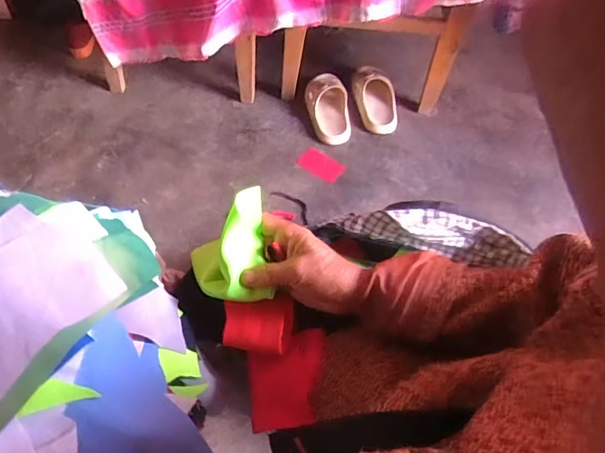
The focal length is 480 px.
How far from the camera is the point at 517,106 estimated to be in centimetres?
131.1

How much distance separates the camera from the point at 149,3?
103.1cm

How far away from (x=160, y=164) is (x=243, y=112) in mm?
255

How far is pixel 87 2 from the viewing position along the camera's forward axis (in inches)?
40.91

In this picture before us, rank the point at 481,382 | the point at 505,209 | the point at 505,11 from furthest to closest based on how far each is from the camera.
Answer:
the point at 505,209, the point at 505,11, the point at 481,382

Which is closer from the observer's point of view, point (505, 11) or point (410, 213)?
point (410, 213)

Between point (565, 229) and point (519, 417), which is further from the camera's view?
point (565, 229)

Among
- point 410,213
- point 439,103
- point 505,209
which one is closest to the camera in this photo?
point 410,213

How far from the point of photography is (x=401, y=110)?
1259 mm

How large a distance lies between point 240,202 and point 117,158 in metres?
0.777

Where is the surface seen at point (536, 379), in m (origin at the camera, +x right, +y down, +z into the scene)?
(0.134, 0.089, 0.290)

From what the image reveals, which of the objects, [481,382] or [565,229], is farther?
[565,229]

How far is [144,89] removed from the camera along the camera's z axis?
127.5cm

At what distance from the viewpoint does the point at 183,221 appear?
3.378 feet

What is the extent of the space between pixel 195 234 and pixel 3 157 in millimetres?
519

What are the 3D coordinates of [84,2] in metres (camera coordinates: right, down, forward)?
(-0.473, -0.481, 1.044)

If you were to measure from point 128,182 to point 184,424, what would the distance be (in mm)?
806

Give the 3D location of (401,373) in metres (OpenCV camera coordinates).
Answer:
(0.089, 0.135, 0.443)

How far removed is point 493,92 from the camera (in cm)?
134.1

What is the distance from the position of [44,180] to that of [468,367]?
1.024m

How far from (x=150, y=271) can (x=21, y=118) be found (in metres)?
0.968

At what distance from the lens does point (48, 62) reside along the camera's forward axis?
1283mm

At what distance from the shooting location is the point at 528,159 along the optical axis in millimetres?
1200
